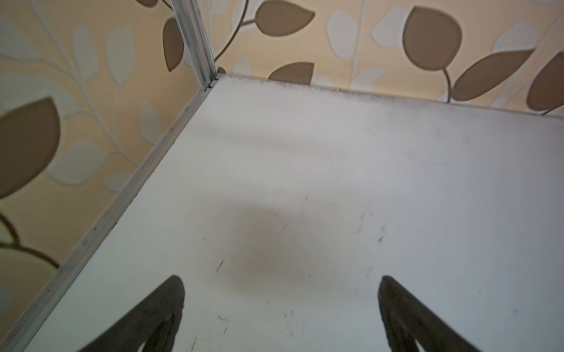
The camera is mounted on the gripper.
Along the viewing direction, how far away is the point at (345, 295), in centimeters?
19.7
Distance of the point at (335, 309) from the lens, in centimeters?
19.1
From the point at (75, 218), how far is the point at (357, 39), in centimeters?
50.2
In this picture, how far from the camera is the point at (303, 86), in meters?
0.397
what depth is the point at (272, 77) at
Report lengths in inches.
16.9
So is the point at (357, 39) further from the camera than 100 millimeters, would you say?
yes
